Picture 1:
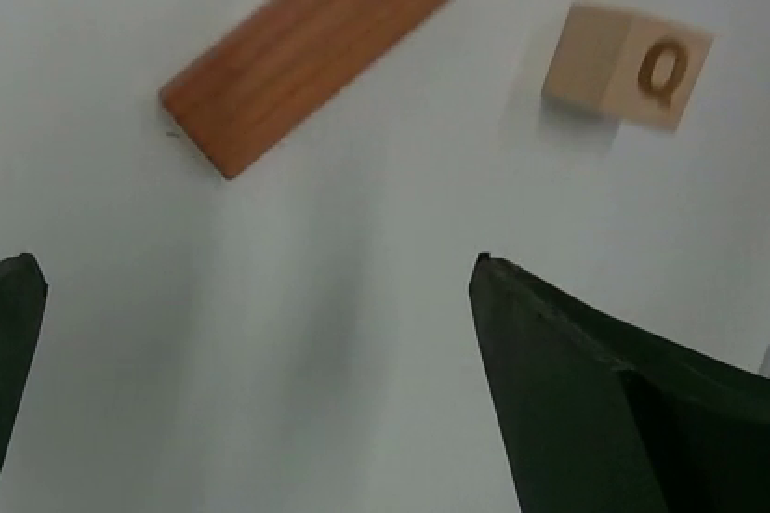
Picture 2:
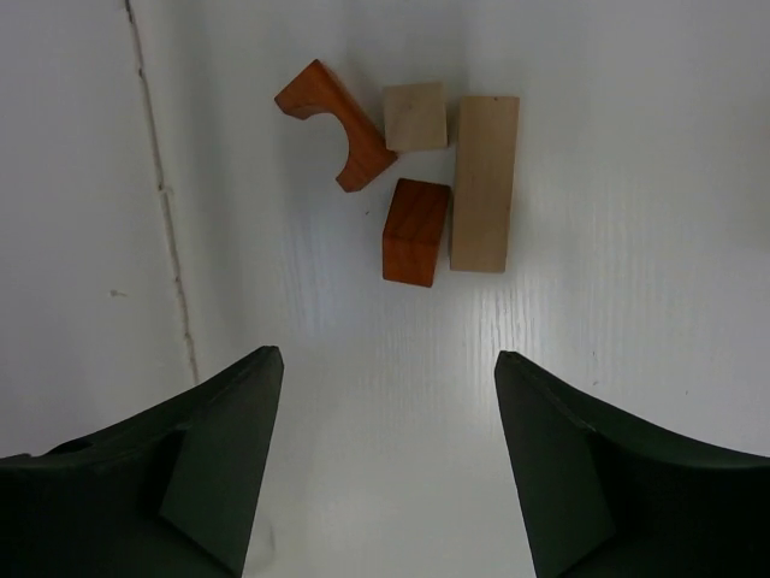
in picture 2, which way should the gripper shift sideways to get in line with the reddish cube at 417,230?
Right.
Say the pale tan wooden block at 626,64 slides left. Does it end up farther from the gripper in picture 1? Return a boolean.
False
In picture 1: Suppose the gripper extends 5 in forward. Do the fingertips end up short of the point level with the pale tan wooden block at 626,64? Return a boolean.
False
